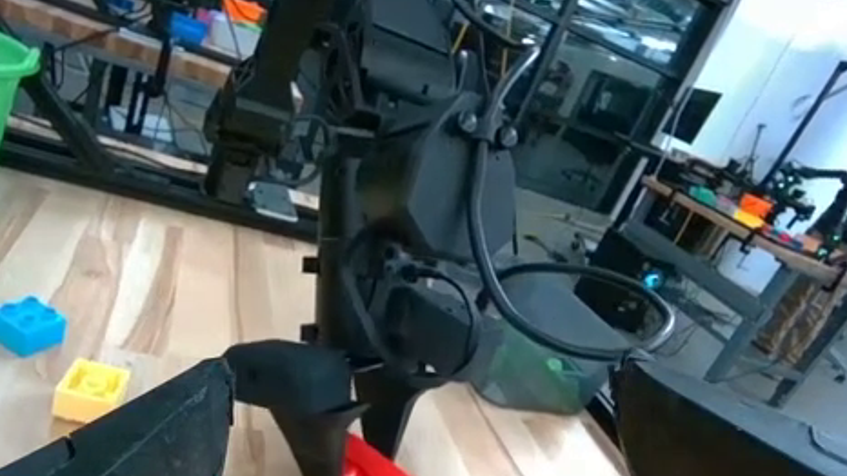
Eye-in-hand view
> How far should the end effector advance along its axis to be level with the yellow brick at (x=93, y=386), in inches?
8.0
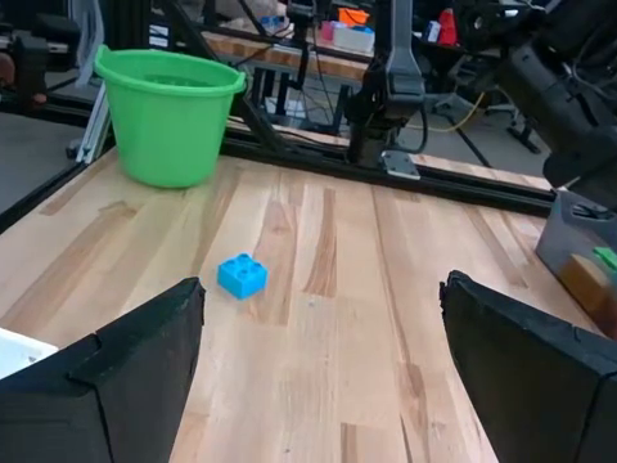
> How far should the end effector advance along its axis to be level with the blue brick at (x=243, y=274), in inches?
9.1
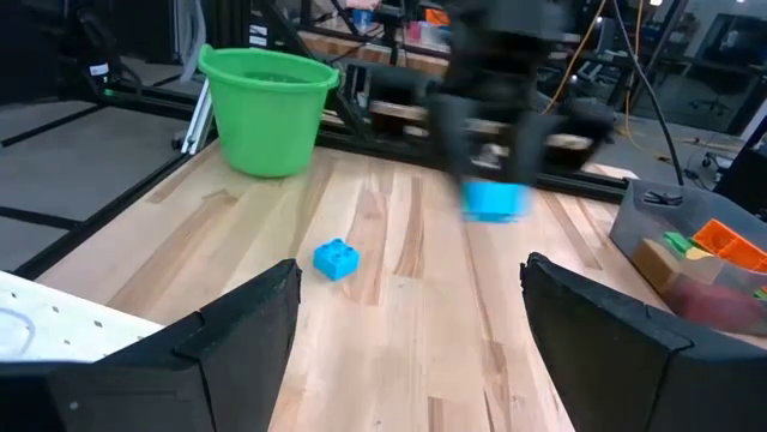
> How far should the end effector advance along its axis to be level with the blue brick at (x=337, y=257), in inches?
9.1
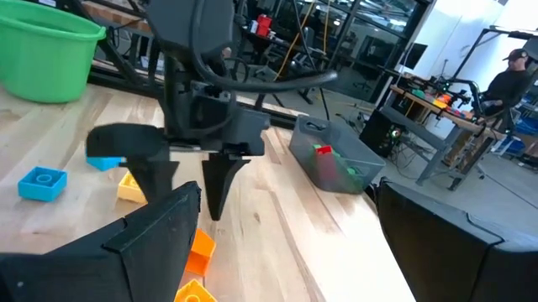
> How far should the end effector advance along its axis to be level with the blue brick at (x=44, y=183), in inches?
6.5
